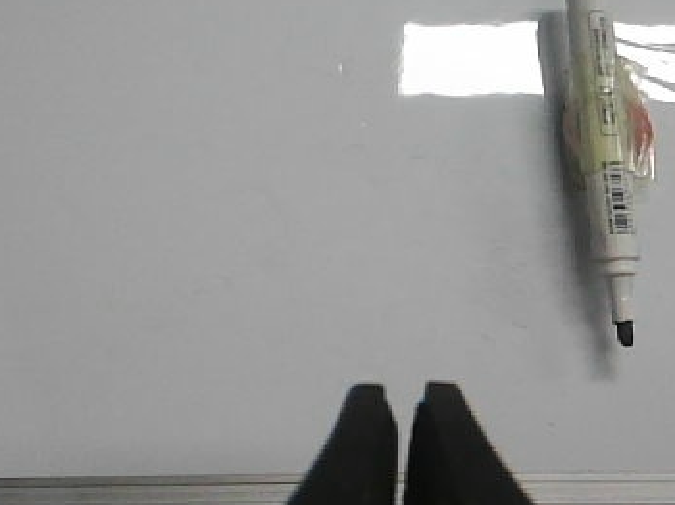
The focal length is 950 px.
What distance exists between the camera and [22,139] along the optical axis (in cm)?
32.1

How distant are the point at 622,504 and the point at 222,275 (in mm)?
141

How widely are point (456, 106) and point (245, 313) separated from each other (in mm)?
102

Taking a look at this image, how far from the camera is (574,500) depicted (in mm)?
286

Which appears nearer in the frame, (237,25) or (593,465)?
(593,465)

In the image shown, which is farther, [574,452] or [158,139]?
[158,139]

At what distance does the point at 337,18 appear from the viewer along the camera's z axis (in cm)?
33.5

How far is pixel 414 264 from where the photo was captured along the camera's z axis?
1.016 ft

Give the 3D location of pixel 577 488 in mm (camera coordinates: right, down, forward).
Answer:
(72, 71, 288)

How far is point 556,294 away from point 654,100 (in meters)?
0.081

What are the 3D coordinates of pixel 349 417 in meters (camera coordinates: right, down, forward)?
(0.001, 0.018, 0.104)

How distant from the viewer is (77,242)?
12.26 inches

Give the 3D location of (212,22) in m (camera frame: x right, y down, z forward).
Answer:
(-0.044, -0.082, 0.334)

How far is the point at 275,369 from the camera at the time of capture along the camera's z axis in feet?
0.984

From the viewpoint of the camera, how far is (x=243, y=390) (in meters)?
0.298

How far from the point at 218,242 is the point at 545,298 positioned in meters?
0.108

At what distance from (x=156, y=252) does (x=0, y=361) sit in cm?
5.6

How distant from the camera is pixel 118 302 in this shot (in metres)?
0.306

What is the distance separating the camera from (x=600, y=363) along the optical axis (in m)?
0.300

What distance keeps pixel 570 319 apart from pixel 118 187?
0.154 m

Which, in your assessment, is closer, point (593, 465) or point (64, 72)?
point (593, 465)
